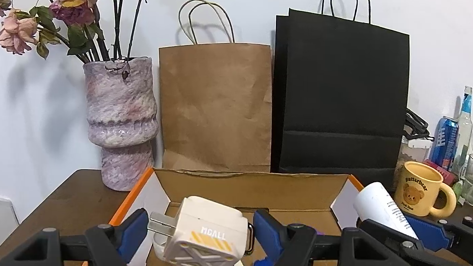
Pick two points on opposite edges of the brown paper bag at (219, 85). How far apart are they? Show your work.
Real size ≈ 20.2 cm
Edges: (160, 85), (270, 85)
Apparent size = 270 - 160 = 110 px
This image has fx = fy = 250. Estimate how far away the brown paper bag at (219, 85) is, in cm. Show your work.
Distance from the camera = focal length * real size / apparent size = 250 * 20.2 / 110 = 45.9 cm
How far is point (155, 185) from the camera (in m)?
0.381
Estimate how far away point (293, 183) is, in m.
0.377
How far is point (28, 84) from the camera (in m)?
0.517
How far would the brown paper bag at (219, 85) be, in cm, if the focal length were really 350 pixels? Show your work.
Distance from the camera = focal length * real size / apparent size = 350 * 20.2 / 110 = 64.3 cm
